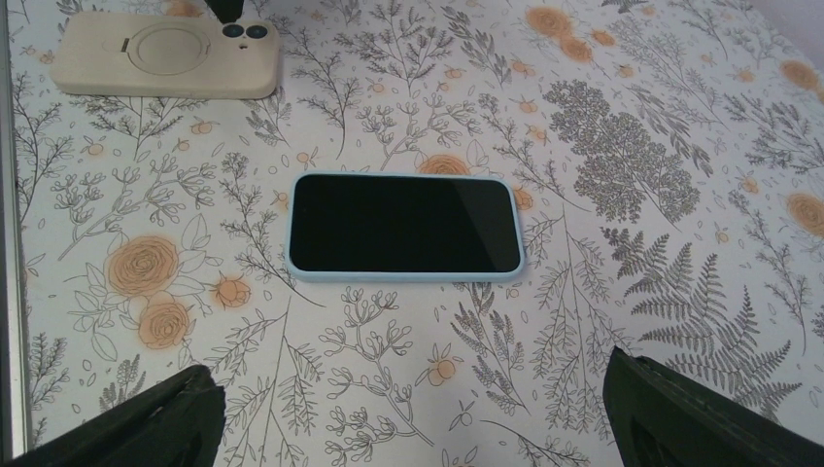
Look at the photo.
measured fingertip distance to the phone case at pixel [313, 276] (centimeters): 16.6
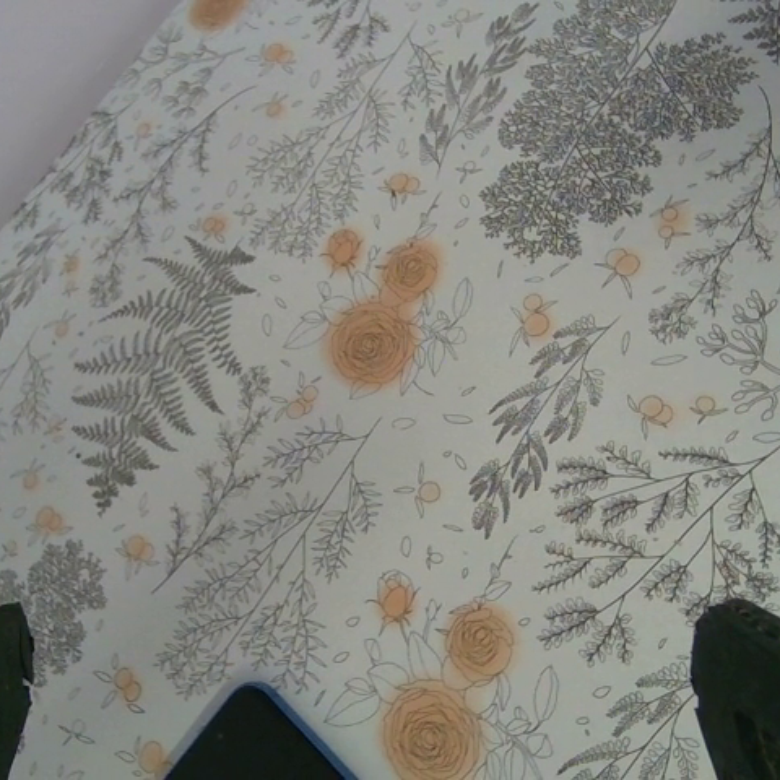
measured fingertip distance to the phone (centimeters): 23.5
